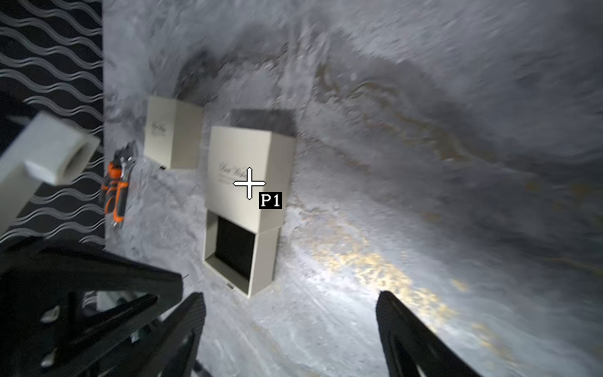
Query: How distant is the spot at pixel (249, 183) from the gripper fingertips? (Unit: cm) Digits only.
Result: 11
